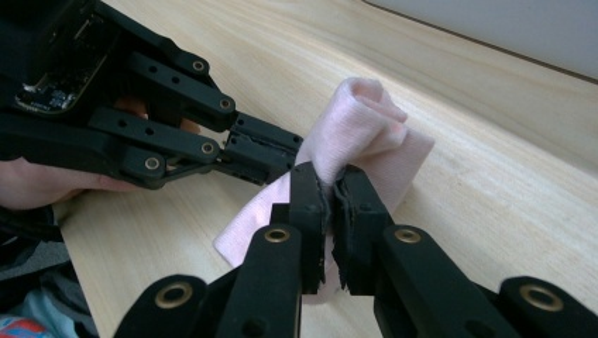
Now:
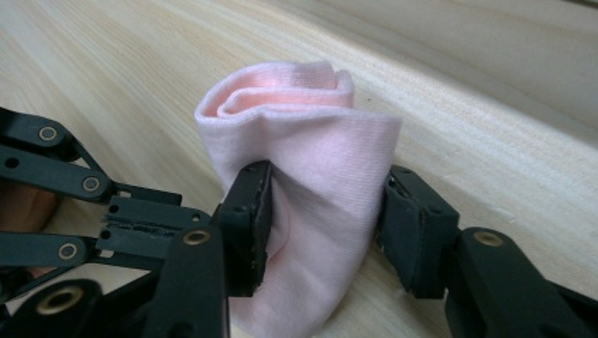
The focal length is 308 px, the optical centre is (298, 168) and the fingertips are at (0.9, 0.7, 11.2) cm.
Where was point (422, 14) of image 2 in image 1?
[446, 65]
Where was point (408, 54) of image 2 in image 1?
[435, 90]
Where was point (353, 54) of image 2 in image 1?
[396, 87]
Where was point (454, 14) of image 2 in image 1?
[469, 67]
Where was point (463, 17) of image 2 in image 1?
[475, 69]
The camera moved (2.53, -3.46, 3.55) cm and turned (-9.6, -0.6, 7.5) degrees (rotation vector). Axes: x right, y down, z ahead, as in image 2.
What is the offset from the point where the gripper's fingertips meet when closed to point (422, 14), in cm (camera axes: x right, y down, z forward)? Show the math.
Same point in image 1: (446, 65)
Lens distortion: small
Corrected for the turn = (446, 65) rotated by (9.6, 0.6, -7.5) degrees = (443, -18)
Parallax in y = -18 − 14 = -32 px
Pixels from centre = -18 − 168 = -186 px
Depth = (focal length × move down − pixels from centre × move ahead) ÷ parallax = (308 × (-3.46) − (-186) × 3.55) ÷ (-32) = (-1065.68 − (-660.3)) ÷ (-32) = -405.38 ÷ (-32) = 12.7 cm
Right of the camera = (x − centre x) × depth ÷ focal length = (422 − 298) × 12.7 ÷ 308 = 5.1 cm
Down from the camera = (y − centre y) × depth ÷ focal length = (14 − 168) × 12.7 ÷ 308 = -6.3 cm
Offset = (right, down, depth) − fingertips = (5.1, -6.3, 12.7) − (0.9, 0.7, 11.2) = (4.2, -7.0, 1.5) cm
Would closing now pinch that exact spot? no
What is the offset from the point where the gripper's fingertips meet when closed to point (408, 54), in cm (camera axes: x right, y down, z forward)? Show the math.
Same point in image 1: (435, 90)
Lens distortion: small
Corrected for the turn = (435, 90) rotated by (9.6, 0.6, -7.5) degrees = (432, 12)
Parallax in y = 12 − 54 = -42 px
Pixels from centre = 12 − 168 = -156 px
Depth = (focal length × move down − pixels from centre × move ahead) ÷ parallax = (308 × (-3.46) − (-156) × 3.55) ÷ (-42) = (-1065.68 − (-553.8)) ÷ (-42) = -511.88 ÷ (-42) = 12.2 cm
Right of the camera = (x − centre x) × depth ÷ focal length = (408 − 298) × 12.2 ÷ 308 = 4.4 cm
Down from the camera = (y − centre y) × depth ÷ focal length = (54 − 168) × 12.2 ÷ 308 = -4.5 cm
Offset = (right, down, depth) − fingertips = (4.4, -4.5, 12.2) − (0.9, 0.7, 11.2) = (3.5, -5.2, 1.0) cm
Would closing now pinch that exact spot? no
